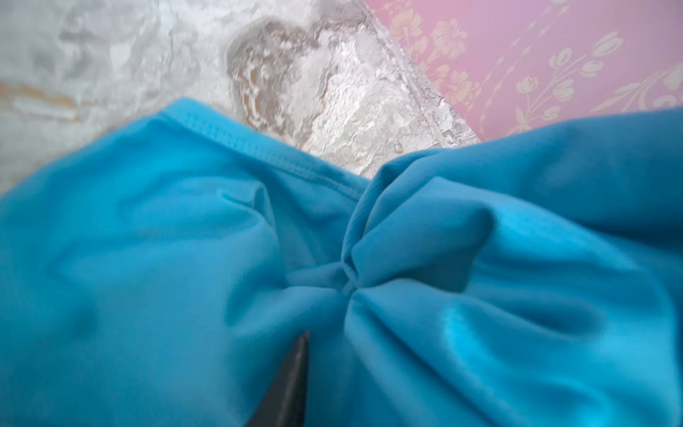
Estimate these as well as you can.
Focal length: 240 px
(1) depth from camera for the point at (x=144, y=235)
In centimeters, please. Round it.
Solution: 10 centimeters
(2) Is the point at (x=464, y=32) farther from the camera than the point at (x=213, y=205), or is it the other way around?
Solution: the point at (x=464, y=32)
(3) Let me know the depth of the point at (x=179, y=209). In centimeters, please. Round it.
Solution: 11 centimeters
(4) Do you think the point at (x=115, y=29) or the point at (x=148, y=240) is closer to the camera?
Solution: the point at (x=148, y=240)
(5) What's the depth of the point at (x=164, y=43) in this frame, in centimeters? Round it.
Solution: 15 centimeters
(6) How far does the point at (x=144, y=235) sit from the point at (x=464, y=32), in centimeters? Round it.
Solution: 41 centimeters
